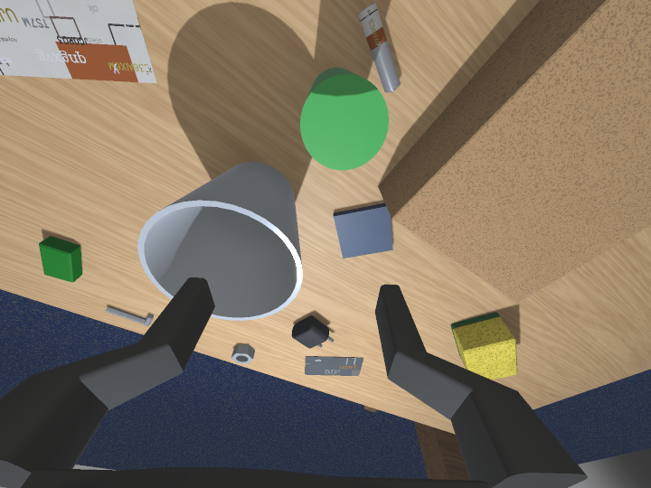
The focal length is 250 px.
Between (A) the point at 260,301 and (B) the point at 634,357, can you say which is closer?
(A) the point at 260,301

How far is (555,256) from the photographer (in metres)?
0.186

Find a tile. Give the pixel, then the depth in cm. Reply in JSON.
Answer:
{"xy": [363, 230], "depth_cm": 22.9}

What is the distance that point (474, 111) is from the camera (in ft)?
0.477

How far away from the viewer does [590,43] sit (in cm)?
11.3

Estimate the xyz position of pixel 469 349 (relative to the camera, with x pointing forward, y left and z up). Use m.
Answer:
(0.290, -0.166, -0.121)

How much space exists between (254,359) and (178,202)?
0.318 metres

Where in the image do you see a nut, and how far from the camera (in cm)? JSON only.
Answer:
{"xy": [244, 351], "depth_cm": 33.8}

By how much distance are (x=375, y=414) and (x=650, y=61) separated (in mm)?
2413

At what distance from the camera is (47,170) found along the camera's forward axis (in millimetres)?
200

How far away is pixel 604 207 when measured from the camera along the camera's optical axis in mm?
162

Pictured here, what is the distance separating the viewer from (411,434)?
2.298 meters

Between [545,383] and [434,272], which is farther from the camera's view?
[545,383]

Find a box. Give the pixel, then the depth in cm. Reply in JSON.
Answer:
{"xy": [539, 149], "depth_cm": 14.0}

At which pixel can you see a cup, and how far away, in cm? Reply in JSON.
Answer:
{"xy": [230, 242], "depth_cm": 20.4}

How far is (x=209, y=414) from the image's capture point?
6.571 ft

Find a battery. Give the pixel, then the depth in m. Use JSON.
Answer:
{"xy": [379, 47], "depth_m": 0.147}

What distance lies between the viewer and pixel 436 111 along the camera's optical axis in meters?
0.177

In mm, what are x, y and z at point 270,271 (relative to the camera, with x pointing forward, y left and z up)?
(187, 41, -21)

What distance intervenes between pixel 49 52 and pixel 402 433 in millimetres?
2945

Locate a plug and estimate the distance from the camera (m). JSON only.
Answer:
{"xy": [311, 333], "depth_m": 0.295}

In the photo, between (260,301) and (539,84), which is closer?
(539,84)

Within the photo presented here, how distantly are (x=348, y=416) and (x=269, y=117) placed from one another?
7.863 feet
